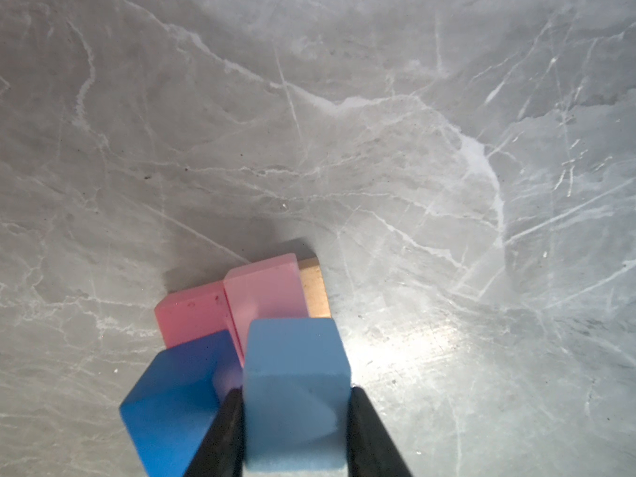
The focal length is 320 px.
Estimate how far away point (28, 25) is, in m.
0.14
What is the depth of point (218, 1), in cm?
13.5
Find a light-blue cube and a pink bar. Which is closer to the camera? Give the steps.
Light-blue cube: pixel (296, 375), depth ≈ 8.5 cm
Pink bar: pixel (265, 293), depth ≈ 12.4 cm
Comparison: 8.5 < 12.4
Answer: light-blue cube
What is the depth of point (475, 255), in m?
0.15
